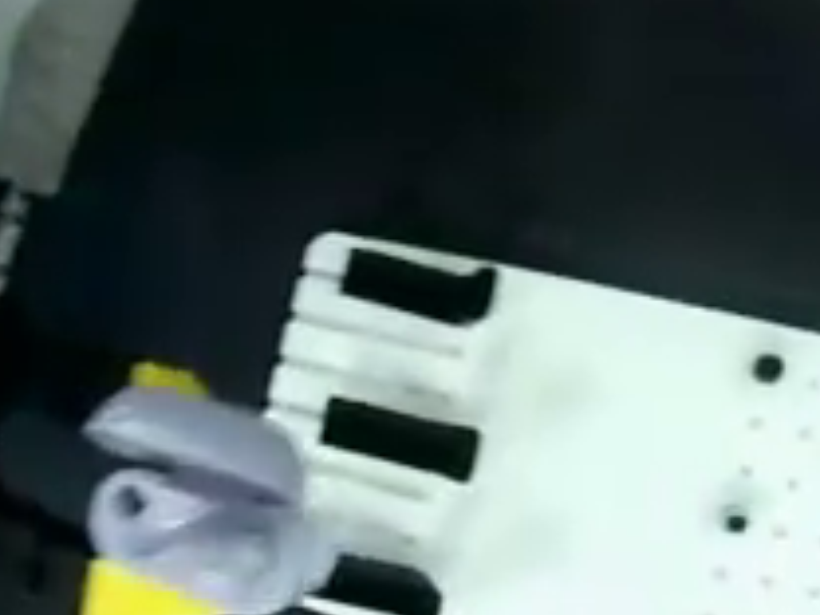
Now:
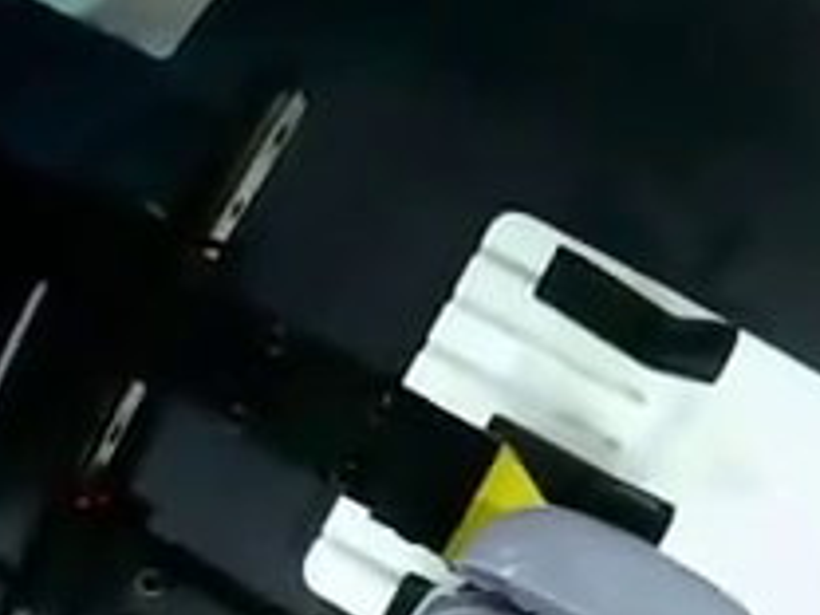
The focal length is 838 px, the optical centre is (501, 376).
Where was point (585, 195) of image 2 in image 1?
[389, 199]
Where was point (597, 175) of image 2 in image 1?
[397, 179]
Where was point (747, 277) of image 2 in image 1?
[541, 225]
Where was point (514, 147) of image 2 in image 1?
[327, 178]
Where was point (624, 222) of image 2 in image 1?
[422, 211]
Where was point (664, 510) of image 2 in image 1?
[473, 435]
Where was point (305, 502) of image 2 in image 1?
hidden
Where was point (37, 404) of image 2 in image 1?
out of view
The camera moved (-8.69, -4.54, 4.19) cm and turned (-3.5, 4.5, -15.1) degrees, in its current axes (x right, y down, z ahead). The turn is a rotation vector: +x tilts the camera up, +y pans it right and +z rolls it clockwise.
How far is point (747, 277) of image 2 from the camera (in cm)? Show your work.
In image 1: (541, 225)
Lens distortion: too large to triangulate
Depth by eye ≈ 30.7 cm
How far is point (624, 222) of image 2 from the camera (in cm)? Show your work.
In image 1: (422, 211)
Lens distortion: small
With the camera's turn undone = (422, 211) rotated by (3.5, -4.5, 15.1) degrees = (408, 132)
Disparity in x = 408 − 624 = -216 px
Pixels from centre = 408 − 501 = -93 px
Depth = (focal length × move right − pixels from centre × move ahead) / disparity = (838 × (-8.69) − (-93) × 4.19) / (-216) = (-7282.22 − (-389.67)) / (-216) = -6892.55 / (-216) = 31.9 cm
